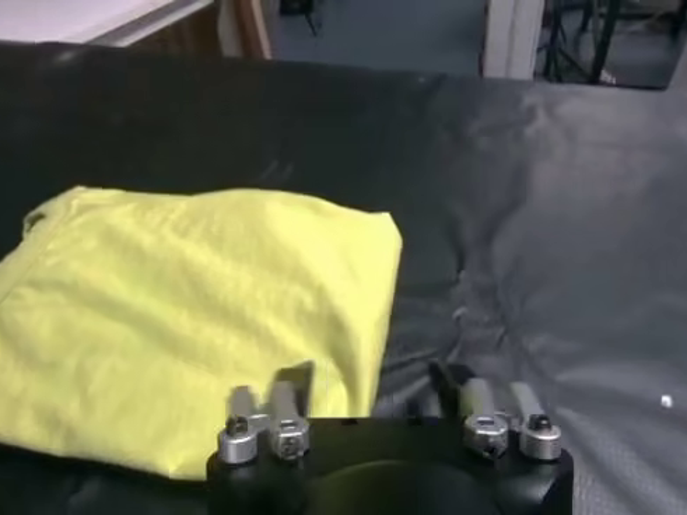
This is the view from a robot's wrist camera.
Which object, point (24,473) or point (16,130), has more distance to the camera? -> I'd go with point (16,130).
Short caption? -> Gripper beside yellow fabric on black covering
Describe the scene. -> A yellow piece of fabric lies on a wrinkled black covering, with a black and metallic gripper at the bottom edge of the view. Behind the covered surface, a grey-blue floor and some dark legs or stands are partly visible.
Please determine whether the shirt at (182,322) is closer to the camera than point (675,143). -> yes
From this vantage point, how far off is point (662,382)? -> That's 0.243 metres.
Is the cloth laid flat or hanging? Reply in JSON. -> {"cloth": "laid flat"}
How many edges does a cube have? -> A cube has 12 edges.
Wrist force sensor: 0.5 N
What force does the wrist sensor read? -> The wrist sensor reads 0.5 N.
